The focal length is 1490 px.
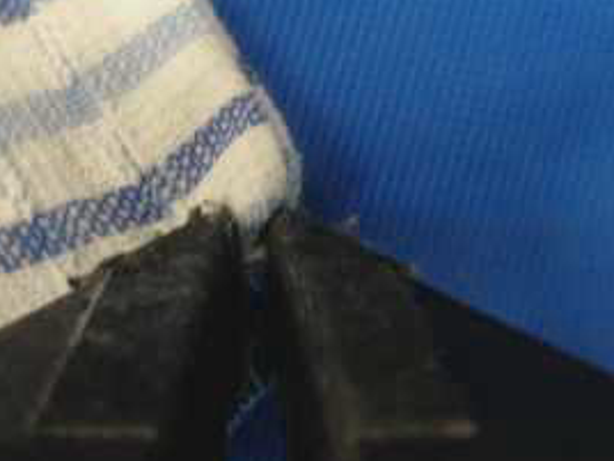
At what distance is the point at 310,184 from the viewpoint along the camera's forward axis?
0.181 meters

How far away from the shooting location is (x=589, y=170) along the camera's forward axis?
0.609ft

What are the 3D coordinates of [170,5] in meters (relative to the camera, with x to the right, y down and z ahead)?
(-0.016, -0.027, 0.178)

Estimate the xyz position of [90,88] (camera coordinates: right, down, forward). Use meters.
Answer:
(-0.026, -0.017, 0.178)

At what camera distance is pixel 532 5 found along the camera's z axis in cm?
18.7

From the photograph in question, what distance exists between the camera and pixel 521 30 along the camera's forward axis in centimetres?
18.6

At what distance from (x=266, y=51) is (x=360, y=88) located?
0.49 inches

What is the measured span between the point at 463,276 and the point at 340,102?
2.6cm

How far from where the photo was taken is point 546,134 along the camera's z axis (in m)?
0.185

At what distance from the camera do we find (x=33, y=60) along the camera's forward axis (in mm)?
178

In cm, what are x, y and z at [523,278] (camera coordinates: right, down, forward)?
(2.6, 0.6, 18.3)

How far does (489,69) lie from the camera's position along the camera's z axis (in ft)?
0.608

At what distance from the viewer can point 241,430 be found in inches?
7.18

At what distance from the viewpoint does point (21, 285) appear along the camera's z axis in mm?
176
